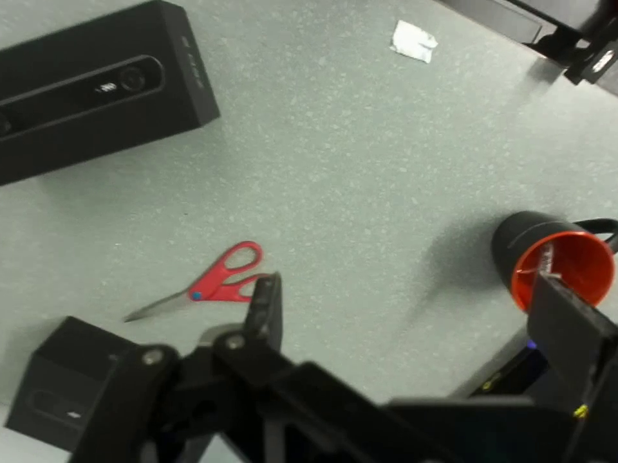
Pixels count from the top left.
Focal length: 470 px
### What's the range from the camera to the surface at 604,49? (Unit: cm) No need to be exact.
39 cm.

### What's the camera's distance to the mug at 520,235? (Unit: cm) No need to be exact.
44 cm.

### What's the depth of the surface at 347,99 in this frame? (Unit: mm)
458 mm.

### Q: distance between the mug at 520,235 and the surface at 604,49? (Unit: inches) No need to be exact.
7 in.

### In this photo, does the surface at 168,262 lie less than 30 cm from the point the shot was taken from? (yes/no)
No.

